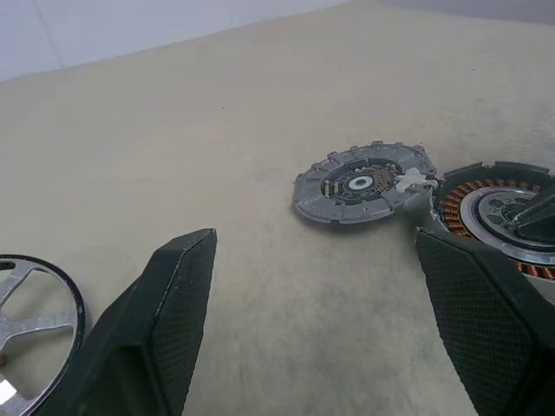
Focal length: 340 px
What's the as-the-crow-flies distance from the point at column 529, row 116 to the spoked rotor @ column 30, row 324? around 39.4cm
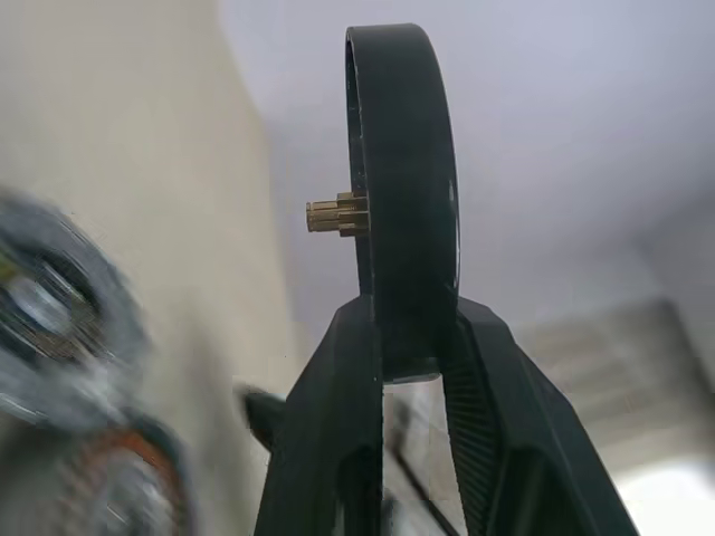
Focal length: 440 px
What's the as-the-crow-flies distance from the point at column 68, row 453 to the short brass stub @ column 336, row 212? around 12.2cm
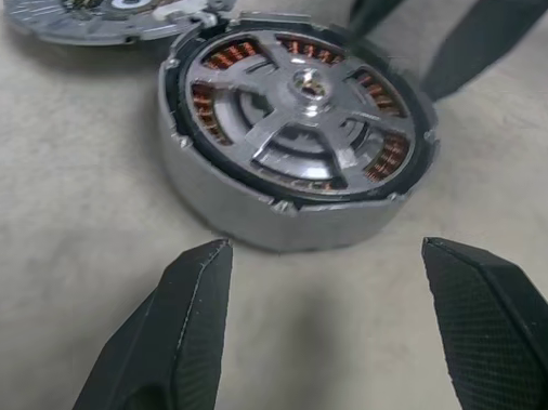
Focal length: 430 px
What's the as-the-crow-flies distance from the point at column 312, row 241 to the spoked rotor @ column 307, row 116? around 4.2cm
